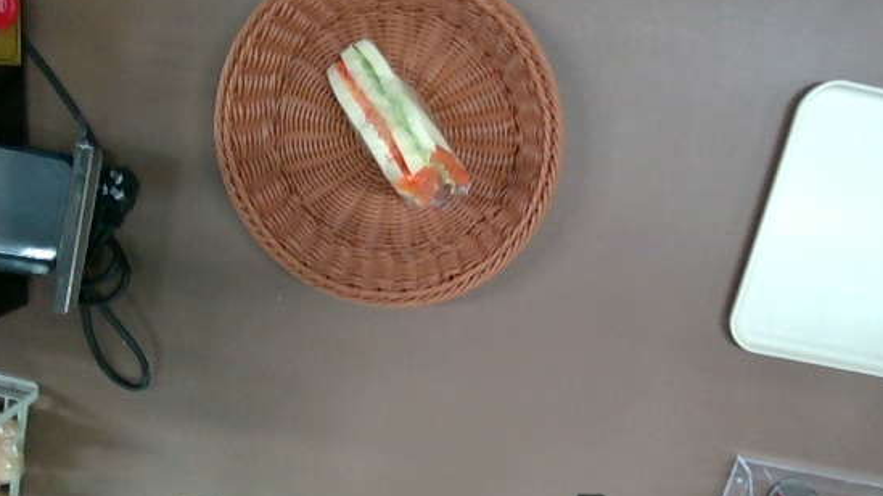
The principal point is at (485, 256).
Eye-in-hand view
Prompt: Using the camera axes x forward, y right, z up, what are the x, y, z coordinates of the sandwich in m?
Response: (0.469, -0.068, 0.096)

